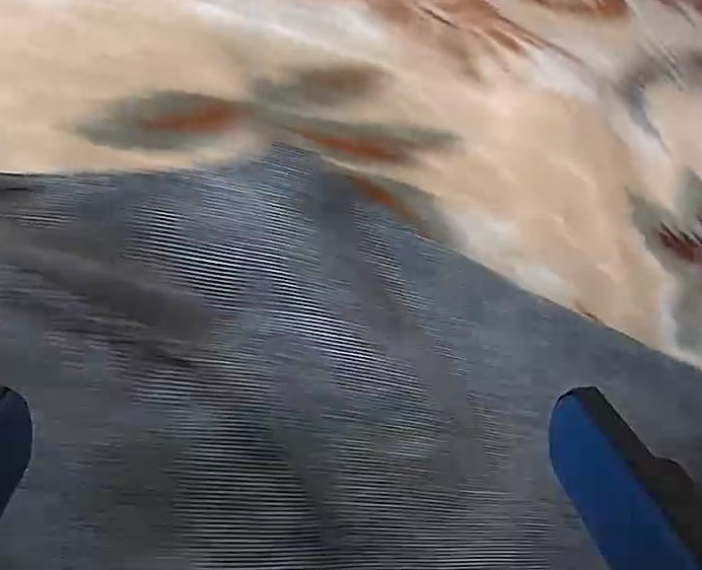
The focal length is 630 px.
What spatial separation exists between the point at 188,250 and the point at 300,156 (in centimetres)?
5.3

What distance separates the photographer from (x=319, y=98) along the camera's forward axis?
10.34 inches

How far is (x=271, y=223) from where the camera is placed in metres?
0.19

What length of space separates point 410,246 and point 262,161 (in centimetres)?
5.7

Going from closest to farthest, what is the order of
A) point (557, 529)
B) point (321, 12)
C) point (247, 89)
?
point (557, 529) → point (247, 89) → point (321, 12)

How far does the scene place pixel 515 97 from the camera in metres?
0.30

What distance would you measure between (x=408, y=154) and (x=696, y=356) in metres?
0.17

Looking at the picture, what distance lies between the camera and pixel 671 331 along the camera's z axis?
0.27 m

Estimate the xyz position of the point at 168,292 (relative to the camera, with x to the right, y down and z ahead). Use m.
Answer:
(-0.051, 0.003, 0.170)

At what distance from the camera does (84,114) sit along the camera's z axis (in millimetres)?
210

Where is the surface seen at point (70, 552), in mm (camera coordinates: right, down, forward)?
(-59, 60, 117)

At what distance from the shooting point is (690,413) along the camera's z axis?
0.22m

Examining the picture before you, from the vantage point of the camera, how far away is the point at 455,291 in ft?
0.68

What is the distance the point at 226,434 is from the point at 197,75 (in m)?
0.16

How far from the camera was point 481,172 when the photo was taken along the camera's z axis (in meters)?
0.28

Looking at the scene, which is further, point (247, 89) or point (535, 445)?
point (247, 89)

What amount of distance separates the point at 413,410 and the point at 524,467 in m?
0.04

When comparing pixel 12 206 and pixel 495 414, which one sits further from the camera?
pixel 495 414

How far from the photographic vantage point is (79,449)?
0.423 ft

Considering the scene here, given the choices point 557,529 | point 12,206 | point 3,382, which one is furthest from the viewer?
point 557,529

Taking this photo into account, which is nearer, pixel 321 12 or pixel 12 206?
pixel 12 206

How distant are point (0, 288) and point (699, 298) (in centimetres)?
30.9

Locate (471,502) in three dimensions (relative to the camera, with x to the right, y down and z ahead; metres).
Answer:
(0.036, 0.064, 0.174)
